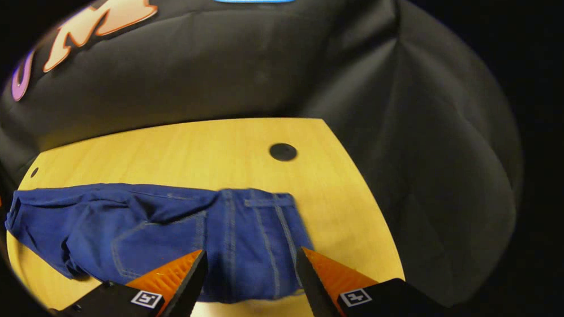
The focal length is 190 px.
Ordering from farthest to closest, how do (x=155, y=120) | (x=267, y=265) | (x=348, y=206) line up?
1. (x=155, y=120)
2. (x=348, y=206)
3. (x=267, y=265)

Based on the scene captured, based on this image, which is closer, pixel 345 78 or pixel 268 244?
pixel 268 244

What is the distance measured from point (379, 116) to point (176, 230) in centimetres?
60.6

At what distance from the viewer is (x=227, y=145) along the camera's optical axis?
0.354m

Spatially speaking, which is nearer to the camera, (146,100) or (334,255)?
(334,255)

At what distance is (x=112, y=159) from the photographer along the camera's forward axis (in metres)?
0.275

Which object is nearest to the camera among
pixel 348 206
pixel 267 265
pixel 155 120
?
pixel 267 265

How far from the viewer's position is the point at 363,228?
0.793 ft

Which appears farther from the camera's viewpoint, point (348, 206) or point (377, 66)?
point (377, 66)

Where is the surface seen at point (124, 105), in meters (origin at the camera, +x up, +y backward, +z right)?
(0.164, -0.296, -0.368)

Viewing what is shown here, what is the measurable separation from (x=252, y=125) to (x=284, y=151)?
124mm

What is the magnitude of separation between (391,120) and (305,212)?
1.533ft

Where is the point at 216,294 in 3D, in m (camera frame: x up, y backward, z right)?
(-0.152, -0.123, -0.059)

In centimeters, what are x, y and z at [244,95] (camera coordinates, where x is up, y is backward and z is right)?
(17.3, -40.1, -8.3)

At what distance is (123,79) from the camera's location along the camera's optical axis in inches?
9.53

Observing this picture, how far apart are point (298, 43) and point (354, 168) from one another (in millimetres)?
324

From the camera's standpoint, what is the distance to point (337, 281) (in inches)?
3.27

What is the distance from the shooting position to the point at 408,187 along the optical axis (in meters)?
0.542

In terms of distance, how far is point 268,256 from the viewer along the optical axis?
0.164 metres

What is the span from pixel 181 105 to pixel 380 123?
579 mm

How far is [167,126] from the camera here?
38.9 cm

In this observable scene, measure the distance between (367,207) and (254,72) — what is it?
37.5cm

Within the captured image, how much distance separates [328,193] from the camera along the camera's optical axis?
28.9 centimetres
